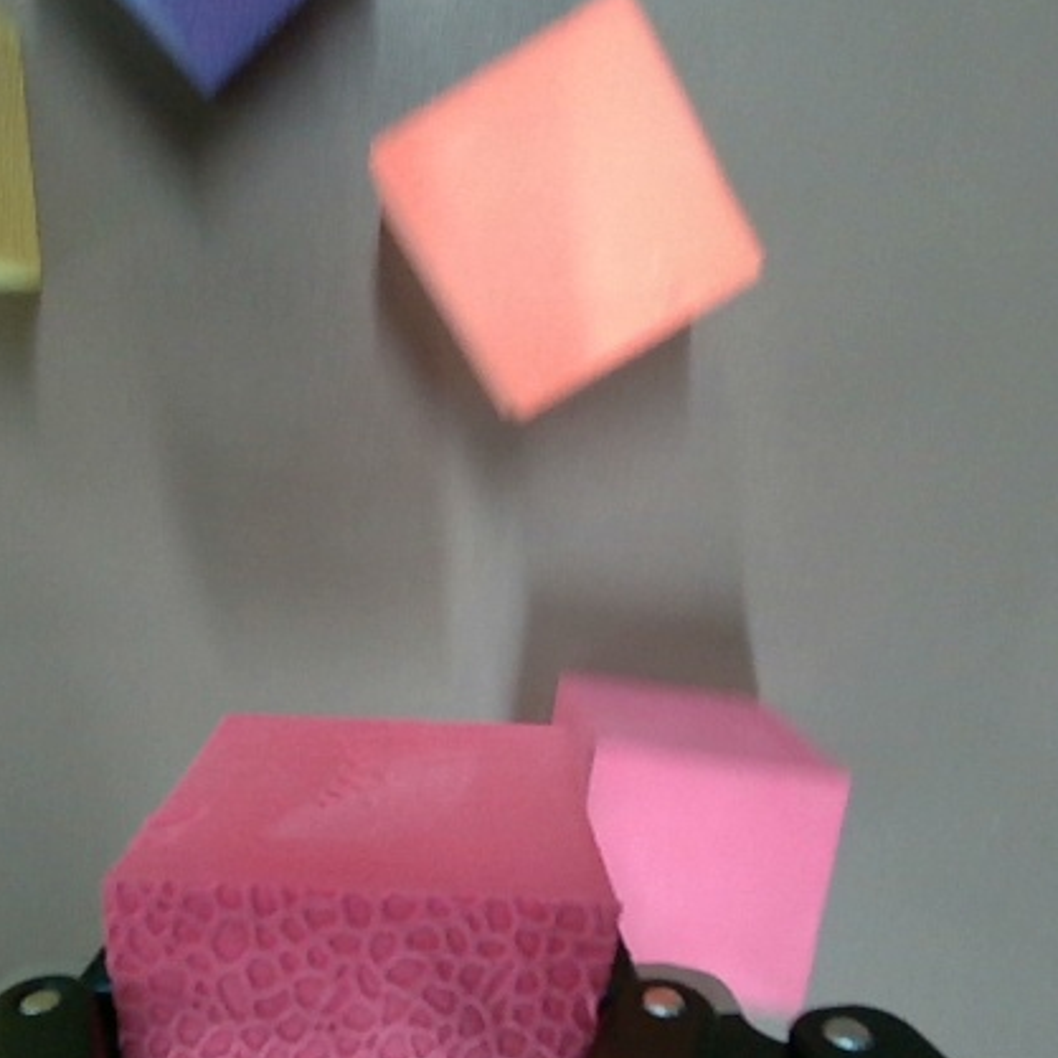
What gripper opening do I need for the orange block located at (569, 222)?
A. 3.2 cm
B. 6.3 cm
B. 6.3 cm

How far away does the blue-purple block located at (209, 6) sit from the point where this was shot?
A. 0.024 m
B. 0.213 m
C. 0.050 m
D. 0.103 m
B. 0.213 m

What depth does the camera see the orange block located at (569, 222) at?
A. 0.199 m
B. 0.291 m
A. 0.199 m

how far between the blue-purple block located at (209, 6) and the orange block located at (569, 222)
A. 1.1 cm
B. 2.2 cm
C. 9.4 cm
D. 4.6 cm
C. 9.4 cm

